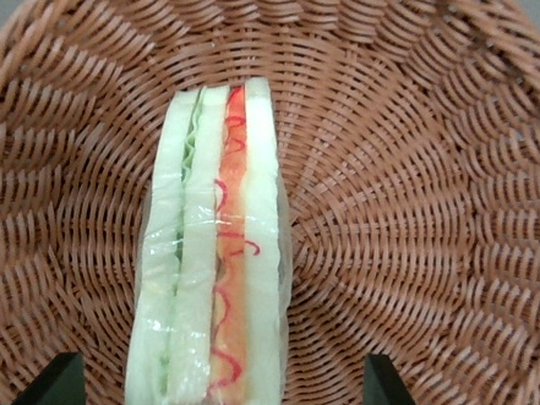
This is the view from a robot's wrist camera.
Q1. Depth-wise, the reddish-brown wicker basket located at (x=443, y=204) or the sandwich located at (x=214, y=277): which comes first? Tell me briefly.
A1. That would be the sandwich.

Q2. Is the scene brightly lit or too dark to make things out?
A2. Bright enough to see clearly

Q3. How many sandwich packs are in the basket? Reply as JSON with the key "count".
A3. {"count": 1}

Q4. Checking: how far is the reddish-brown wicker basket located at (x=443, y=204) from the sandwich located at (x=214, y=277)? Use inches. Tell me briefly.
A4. approx 5.6 inches

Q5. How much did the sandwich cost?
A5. Can't tell from the photo

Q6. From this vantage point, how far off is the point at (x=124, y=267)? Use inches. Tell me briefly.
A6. It's about 9.8 inches away.

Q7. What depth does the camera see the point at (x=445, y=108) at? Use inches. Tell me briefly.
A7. 9.4 inches or so.

